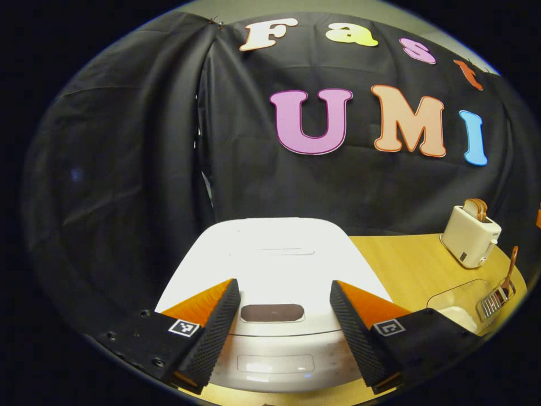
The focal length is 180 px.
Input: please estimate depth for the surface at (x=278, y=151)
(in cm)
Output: approx. 62.1 cm
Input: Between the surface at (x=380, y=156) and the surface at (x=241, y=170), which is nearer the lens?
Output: the surface at (x=380, y=156)
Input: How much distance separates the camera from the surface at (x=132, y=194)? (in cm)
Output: approx. 41.1 cm
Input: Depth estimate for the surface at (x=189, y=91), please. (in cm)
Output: approx. 51.8 cm
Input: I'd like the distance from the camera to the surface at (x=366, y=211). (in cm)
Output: approx. 58.6 cm
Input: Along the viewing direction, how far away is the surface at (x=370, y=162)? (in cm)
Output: approx. 51.7 cm
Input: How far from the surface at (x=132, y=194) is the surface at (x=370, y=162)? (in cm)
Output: approx. 75.2 cm
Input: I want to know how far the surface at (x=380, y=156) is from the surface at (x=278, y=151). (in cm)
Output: approx. 35.5 cm
